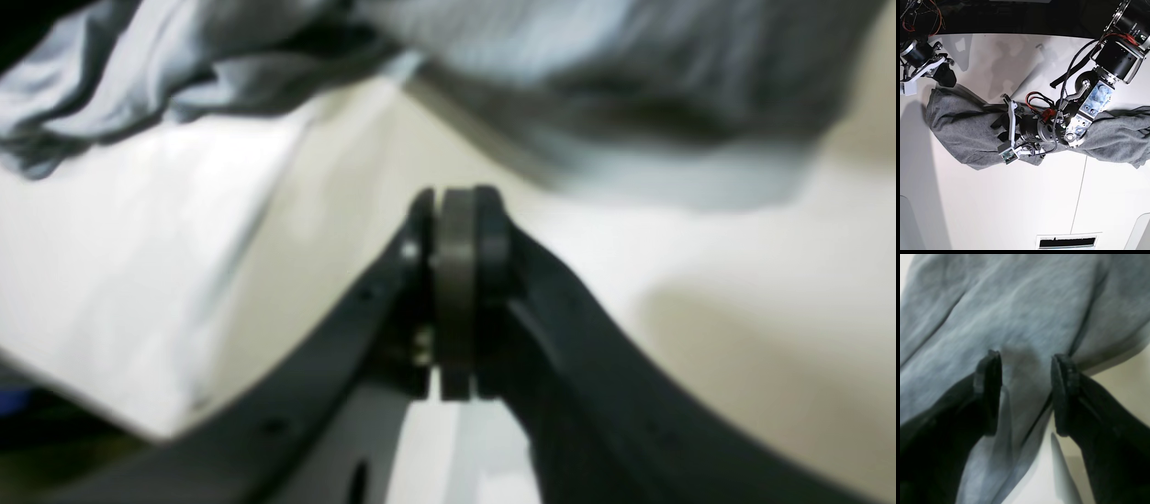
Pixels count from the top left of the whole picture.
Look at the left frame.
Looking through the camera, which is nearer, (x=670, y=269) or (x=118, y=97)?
(x=670, y=269)

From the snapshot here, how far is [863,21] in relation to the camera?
0.110 metres

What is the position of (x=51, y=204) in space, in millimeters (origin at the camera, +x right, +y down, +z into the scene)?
(-335, -41, 436)

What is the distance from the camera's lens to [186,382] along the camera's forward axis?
0.280 metres

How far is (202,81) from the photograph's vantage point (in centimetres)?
28.5

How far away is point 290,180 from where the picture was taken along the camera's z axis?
238 mm

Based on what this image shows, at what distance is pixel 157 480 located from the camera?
0.051 metres

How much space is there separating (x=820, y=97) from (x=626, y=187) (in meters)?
0.050

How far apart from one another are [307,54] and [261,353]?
0.463 ft

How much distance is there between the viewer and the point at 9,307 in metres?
0.486

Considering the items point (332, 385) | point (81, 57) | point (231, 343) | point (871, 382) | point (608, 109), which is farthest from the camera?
point (81, 57)

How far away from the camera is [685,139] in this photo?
0.135 metres

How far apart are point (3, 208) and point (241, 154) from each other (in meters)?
0.436

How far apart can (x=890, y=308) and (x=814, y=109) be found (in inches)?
1.92

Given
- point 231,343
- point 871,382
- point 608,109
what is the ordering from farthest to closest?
point 231,343 > point 608,109 > point 871,382

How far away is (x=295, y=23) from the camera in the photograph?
22.8cm

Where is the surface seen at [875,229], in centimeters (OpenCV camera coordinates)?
(9.7, -0.5, 10.9)

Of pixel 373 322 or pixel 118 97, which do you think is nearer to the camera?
pixel 373 322

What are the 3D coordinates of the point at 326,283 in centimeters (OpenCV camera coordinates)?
(-5.2, 1.4, 21.7)

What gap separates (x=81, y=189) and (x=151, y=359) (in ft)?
0.589

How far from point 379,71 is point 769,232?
0.506 feet

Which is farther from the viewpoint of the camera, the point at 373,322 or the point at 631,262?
the point at 631,262

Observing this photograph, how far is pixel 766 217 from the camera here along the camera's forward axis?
12.3 centimetres
